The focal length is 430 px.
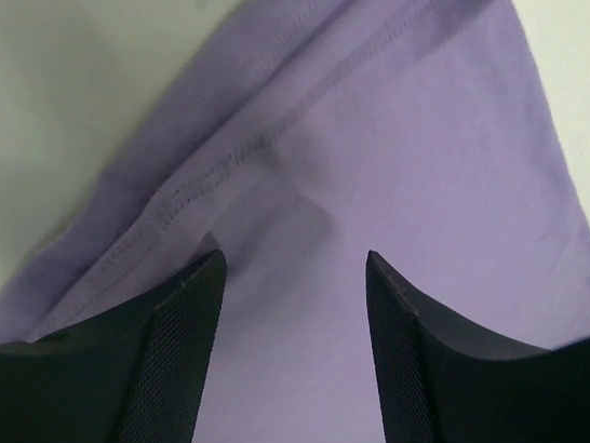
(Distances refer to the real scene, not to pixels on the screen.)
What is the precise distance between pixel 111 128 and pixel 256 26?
0.05 meters

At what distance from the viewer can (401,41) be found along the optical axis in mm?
151

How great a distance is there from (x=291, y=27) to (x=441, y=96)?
0.08m

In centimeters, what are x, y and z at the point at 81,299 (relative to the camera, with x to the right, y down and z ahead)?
(-6.4, 2.3, 12.8)

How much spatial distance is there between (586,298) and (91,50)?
0.45 m

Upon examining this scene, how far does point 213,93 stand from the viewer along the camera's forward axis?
0.407 ft

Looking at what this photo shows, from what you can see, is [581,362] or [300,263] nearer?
[581,362]

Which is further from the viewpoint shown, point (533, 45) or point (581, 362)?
point (533, 45)

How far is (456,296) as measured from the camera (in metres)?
0.26

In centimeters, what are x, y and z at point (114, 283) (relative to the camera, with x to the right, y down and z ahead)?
(-5.5, 1.9, 13.1)

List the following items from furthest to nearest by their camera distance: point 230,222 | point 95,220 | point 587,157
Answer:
point 587,157
point 230,222
point 95,220

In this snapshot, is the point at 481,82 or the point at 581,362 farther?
the point at 481,82

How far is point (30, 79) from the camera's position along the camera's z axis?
0.10 meters

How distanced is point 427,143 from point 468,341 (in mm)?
124

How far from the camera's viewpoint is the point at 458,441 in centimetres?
6.3

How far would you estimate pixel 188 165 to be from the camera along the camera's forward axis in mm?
128

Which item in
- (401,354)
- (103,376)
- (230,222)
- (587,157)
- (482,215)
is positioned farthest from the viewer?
(587,157)

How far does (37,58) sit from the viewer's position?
0.10 meters

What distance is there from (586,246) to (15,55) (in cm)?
38.9

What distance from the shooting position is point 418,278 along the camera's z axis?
0.23m

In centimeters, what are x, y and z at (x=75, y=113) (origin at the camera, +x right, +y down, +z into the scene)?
(-5.6, -2.7, 10.8)

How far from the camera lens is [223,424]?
19.2cm

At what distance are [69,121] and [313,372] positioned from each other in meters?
0.16
